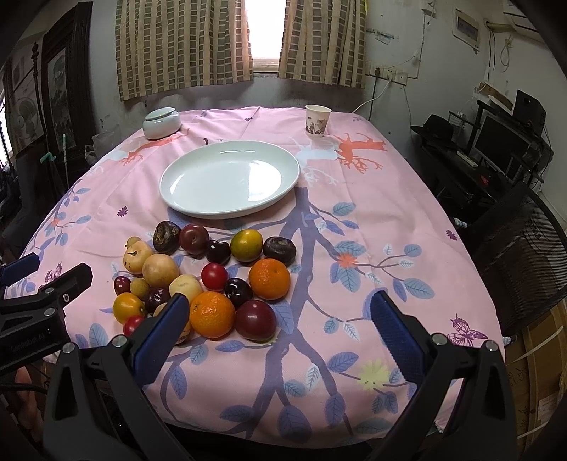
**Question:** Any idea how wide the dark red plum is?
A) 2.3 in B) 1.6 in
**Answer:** B

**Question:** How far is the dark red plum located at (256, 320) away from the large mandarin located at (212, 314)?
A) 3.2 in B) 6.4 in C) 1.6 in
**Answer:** C

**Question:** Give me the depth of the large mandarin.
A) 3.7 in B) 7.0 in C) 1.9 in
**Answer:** B

